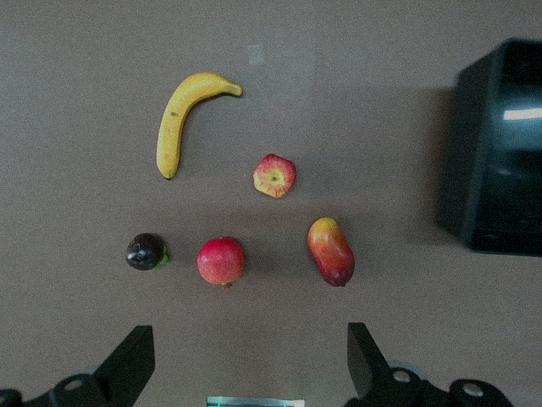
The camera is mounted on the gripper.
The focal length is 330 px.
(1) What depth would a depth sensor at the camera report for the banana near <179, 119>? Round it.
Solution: About 51 centimetres.
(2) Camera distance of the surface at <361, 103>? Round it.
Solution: About 52 centimetres.
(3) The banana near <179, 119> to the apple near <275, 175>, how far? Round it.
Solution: About 17 centimetres.
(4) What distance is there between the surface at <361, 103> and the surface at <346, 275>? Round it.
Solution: About 28 centimetres.
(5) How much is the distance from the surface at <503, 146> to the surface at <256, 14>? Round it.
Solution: About 44 centimetres.
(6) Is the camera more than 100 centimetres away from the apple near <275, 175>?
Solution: No.
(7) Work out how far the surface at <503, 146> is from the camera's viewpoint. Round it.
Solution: About 53 centimetres.
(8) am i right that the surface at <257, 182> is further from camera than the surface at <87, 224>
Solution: No.
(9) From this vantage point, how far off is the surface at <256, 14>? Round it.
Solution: About 50 centimetres.
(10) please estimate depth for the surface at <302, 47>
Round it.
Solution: About 51 centimetres.
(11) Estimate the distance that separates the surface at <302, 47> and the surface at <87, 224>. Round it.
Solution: About 47 centimetres.
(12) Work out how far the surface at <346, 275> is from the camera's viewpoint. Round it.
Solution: About 53 centimetres.
